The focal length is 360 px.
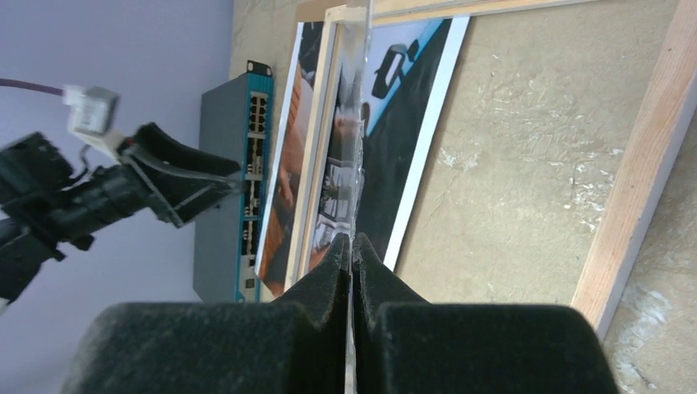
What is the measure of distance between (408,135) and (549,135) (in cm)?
12.3

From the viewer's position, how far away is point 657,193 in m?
0.18

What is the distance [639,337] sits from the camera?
0.19 metres

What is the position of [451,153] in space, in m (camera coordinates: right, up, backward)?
(0.078, 0.040, -0.289)

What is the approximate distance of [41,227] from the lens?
14.65 inches

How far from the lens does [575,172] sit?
21.5 cm

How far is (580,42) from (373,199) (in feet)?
0.69

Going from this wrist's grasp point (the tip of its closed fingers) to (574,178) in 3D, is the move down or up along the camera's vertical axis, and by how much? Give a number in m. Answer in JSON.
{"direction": "up", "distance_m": 0.030}

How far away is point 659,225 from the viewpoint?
0.18m

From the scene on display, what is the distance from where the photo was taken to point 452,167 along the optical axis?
0.947 feet

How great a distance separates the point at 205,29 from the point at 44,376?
2.543 feet

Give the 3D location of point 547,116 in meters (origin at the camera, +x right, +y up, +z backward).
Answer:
(0.124, 0.055, -0.228)

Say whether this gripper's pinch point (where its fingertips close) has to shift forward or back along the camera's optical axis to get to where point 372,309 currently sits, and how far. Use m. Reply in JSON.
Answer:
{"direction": "back", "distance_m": 0.078}

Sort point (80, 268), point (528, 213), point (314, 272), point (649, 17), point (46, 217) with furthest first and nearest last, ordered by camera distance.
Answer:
point (80, 268) > point (46, 217) > point (528, 213) > point (649, 17) > point (314, 272)

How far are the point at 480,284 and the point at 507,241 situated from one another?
4.0cm

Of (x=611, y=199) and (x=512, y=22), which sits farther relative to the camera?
(x=512, y=22)

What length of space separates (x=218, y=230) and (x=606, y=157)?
61.4 centimetres

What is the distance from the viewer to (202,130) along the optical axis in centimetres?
76.9

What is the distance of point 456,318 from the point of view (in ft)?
0.11

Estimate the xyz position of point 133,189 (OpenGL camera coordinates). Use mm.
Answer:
(-243, 15, -388)

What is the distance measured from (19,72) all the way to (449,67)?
745 millimetres

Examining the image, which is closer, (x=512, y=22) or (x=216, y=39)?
(x=512, y=22)

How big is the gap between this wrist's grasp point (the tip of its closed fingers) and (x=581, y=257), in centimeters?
15.1

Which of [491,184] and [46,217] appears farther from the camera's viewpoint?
[46,217]

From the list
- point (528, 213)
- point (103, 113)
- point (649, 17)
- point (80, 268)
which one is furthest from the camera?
point (80, 268)

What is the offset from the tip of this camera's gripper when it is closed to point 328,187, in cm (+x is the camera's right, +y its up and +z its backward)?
(-3.0, 3.4, -27.9)

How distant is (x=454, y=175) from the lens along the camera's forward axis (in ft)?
0.94
